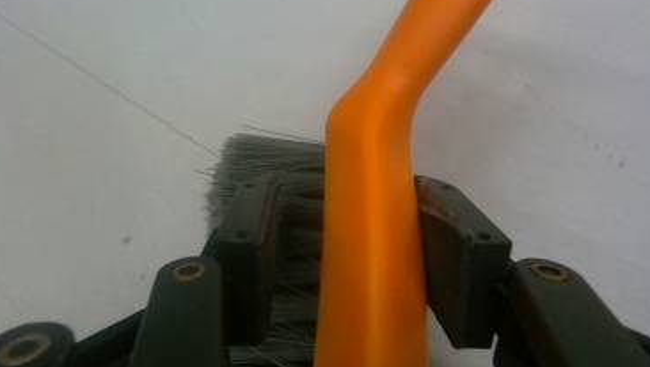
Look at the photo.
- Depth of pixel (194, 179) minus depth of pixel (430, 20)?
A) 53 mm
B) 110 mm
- A)
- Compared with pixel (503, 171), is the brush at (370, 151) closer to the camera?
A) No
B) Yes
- B)
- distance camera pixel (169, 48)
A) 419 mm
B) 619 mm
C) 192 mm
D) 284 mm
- C)
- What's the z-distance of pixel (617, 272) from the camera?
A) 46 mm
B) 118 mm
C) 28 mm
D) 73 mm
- B)
